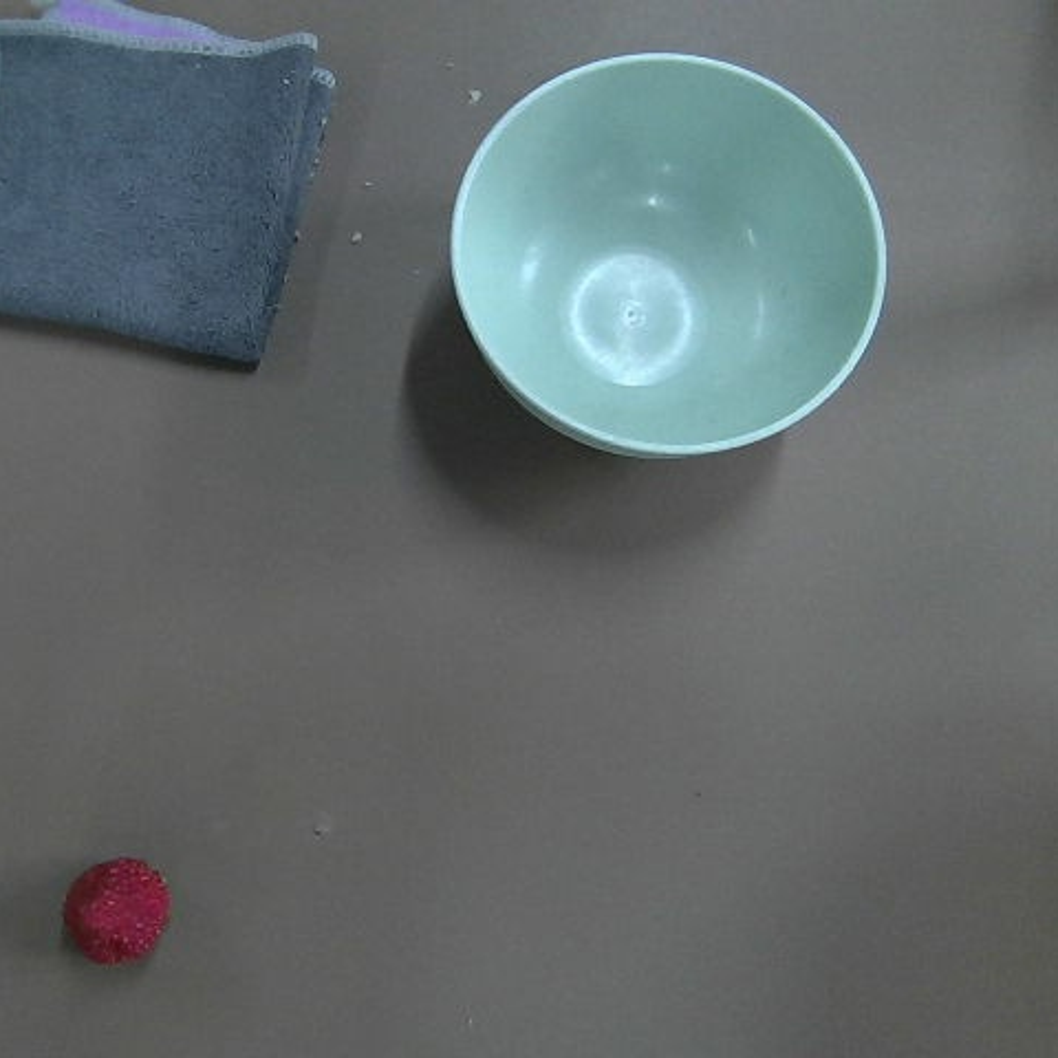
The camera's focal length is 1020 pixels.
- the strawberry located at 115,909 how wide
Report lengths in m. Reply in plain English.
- 0.033 meters
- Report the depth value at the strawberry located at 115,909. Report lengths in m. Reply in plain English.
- 0.308 meters, roughly.
